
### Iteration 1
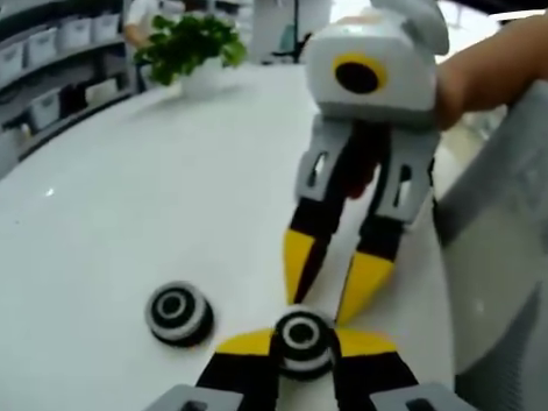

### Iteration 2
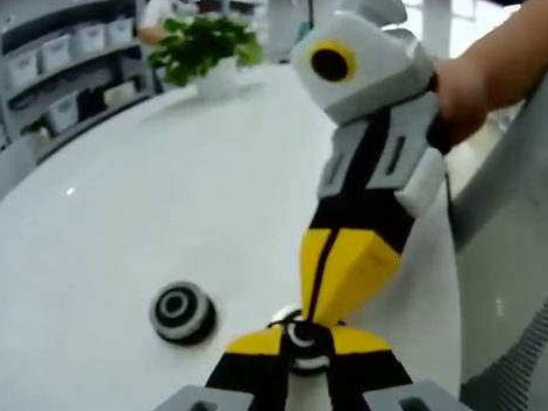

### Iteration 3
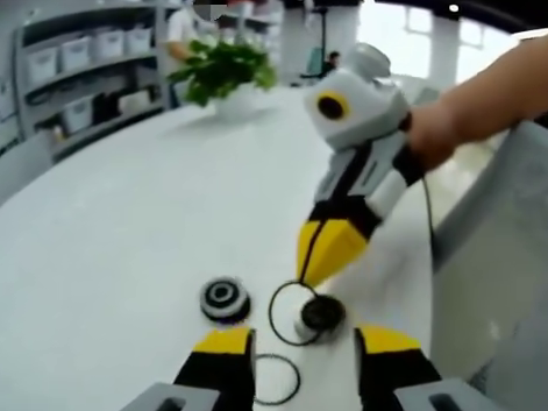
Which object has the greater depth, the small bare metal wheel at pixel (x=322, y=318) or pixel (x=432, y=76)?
pixel (x=432, y=76)

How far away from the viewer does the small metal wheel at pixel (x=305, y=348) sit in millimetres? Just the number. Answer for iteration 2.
112

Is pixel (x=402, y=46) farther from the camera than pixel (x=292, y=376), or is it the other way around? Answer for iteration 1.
pixel (x=292, y=376)

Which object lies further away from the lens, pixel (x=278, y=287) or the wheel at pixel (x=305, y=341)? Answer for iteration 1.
pixel (x=278, y=287)

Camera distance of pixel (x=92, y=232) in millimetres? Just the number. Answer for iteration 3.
318

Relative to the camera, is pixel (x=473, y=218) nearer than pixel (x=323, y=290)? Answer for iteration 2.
no

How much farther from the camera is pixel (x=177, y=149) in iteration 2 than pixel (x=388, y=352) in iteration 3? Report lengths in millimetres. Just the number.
331

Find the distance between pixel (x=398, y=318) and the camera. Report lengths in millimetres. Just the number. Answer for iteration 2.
133

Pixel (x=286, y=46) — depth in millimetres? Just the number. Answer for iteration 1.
1742

